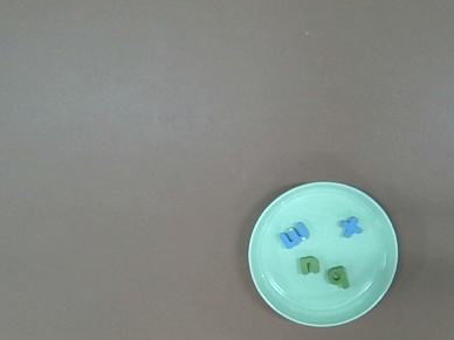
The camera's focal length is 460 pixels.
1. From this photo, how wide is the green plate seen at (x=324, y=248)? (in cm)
I'd say 20 centimeters.
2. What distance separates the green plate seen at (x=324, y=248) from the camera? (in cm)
63 centimeters, roughly.
